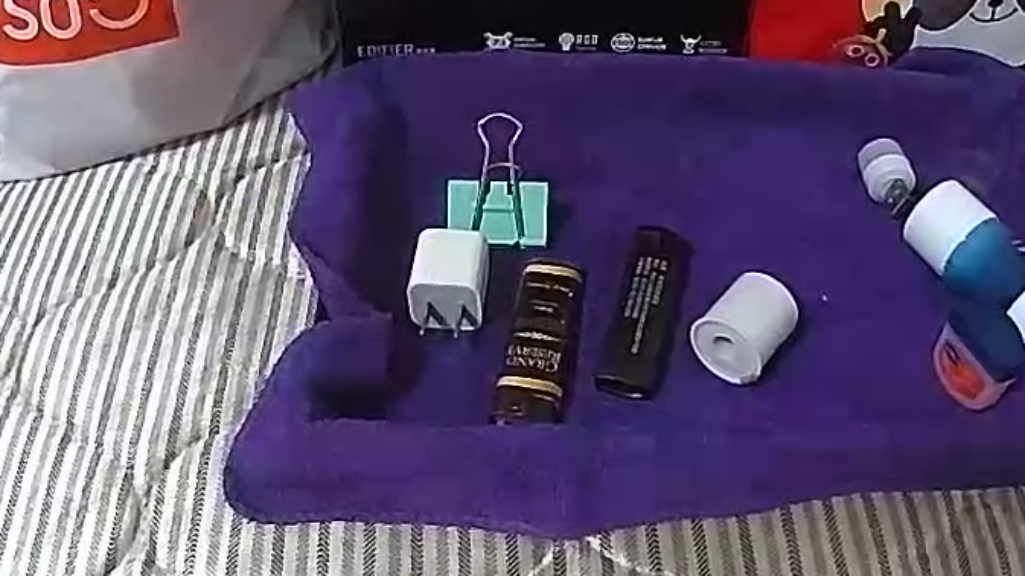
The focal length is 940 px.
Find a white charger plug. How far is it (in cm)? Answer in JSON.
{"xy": [445, 279], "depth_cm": 33.7}
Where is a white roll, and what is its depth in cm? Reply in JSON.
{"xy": [742, 328], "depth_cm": 32.8}
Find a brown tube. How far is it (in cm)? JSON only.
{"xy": [536, 340], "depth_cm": 34.0}
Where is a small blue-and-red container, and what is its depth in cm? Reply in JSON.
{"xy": [970, 358], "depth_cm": 32.3}
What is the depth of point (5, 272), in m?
0.372
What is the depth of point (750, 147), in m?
0.426
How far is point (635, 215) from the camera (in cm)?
39.7
